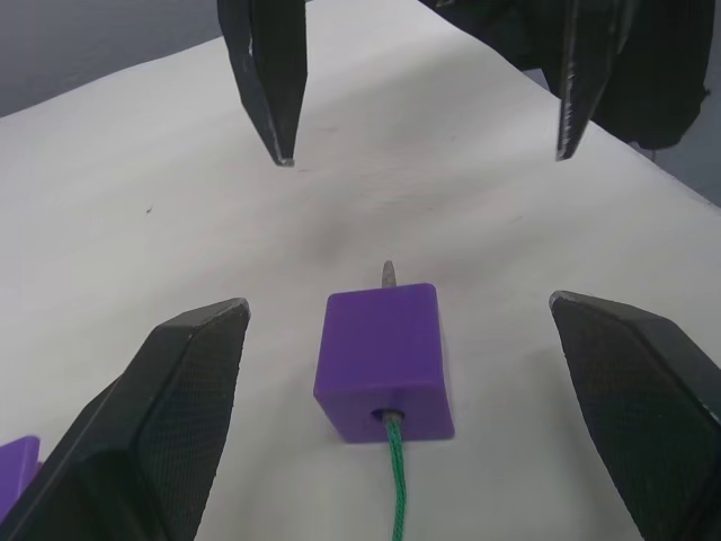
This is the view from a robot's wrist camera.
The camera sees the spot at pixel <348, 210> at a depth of 7.0 in.
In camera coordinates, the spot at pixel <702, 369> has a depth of 2.5 in.
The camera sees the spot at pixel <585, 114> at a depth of 3.8 in.
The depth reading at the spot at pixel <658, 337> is 2.7 in.
